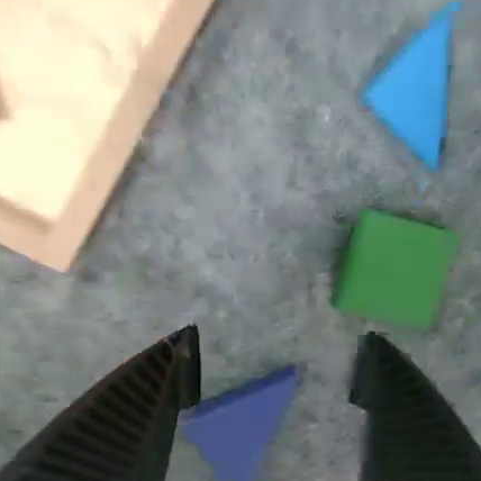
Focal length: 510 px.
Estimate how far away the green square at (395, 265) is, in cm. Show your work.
Real span ≈ 3.6 cm
Edges: (381, 320), (408, 220)
Span in the image = √((408 − 381)² + (320 − 220)²) = 104 px
Distance from the camera = focal length × real span ÷ span in the image = 510 × 3.6 ÷ 104 = 17.7 cm
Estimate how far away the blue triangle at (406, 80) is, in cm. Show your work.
Real span ≈ 2.2 cm
Edges: (376, 77), (448, 86)
Span in the image = √((448 − 376)² + (86 − 77)²) = 73 px
Distance from the camera = focal length × real span ÷ span in the image = 510 × 2.2 ÷ 73 = 15.4 cm
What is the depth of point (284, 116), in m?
0.164
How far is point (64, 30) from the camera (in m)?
0.149
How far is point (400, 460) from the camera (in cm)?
8.4
